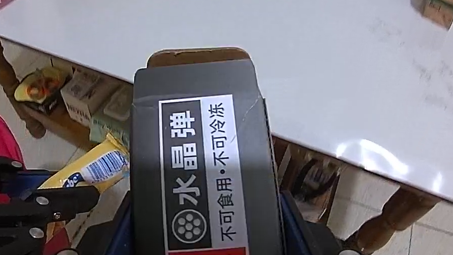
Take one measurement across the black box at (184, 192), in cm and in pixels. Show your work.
True size ≈ 5.0 cm
Endpoints: (132, 195), (278, 189)
Size in pixels = sqrt((278 - 132)^2 + (195 - 189)^2) = 146 px
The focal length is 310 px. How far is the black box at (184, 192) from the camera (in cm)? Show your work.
Distance = focal length * true size / size in pixels = 310 * 5.0 / 146 = 10.6 cm
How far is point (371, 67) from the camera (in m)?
0.316
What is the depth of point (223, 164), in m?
0.105
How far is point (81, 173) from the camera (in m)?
0.173
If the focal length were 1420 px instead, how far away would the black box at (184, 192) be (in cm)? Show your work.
Distance = focal length * true size / size in pixels = 1420 * 5.0 / 146 = 48.6 cm
